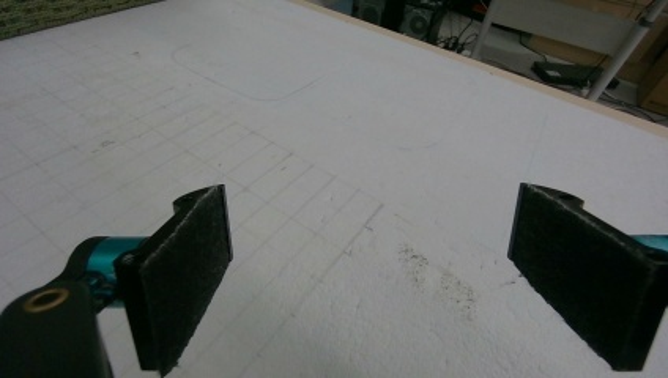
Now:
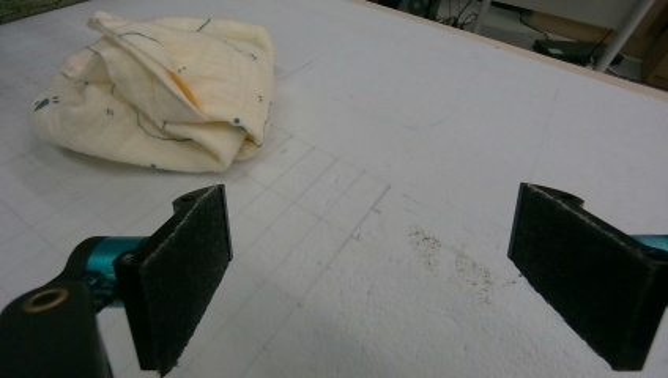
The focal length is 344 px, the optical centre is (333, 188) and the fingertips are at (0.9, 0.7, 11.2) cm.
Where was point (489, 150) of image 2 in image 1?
[478, 173]
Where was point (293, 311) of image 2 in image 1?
[287, 321]
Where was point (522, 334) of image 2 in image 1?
[500, 350]
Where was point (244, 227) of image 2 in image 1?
[244, 240]
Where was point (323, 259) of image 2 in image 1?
[317, 272]
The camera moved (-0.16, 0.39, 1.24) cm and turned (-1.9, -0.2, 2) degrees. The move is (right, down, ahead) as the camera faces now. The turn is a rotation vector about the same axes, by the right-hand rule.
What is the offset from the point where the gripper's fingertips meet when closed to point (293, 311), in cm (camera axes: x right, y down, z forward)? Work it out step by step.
Match in image 1: (287, 321)
Lens distortion: small
With the camera's turn undone = (287, 321) rotated by (1.9, 0.2, -2) degrees = (293, 309)
Shift in y = 309 - 311 = -2 px, too small to triangulate
Depth by eye ≈ 15.6 cm
Right of the camera = (x - centre x) × depth / focal length = (293 - 333) × 15.6 / 344 = -1.8 cm
Down from the camera = (y - centre y) × depth / focal length = (311 - 188) × 15.6 / 344 = 5.6 cm
From the fingertips = (right, down, depth) - fingertips = (-1.8, 5.6, 15.6) - (0.9, 0.7, 11.2) = (-2.7, 4.9, 4.4) cm
Between the fingers? no
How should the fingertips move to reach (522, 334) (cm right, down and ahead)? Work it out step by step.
Match in image 1: (500, 350)
Lens distortion: small
With the camera's turn undone = (500, 350) rotated by (1.9, 0.2, -2) degrees = (504, 331)
Shift in x = 504 - 522 = -18 px
Pixels from centre = 504 - 333 = 171 px
Depth = (focal length × move right - pixels from centre × move ahead) / shift = (344 × (-0.16) - 171 × 1.24) / (-18) = (-55.04 - 212.04) / (-18) = -267.08 / (-18) = 14.8 cm
Right of the camera = (x - centre x) × depth / focal length = (522 - 333) × 14.8 / 344 = 8.1 cm
Down from the camera = (y - centre y) × depth / focal length = (334 - 188) × 14.8 / 344 = 6.3 cm
From the fingertips = (right, down, depth) - fingertips = (8.1, 6.3, 14.8) - (0.9, 0.7, 11.2) = (7.2, 5.6, 3.6) cm
Between the fingers? no
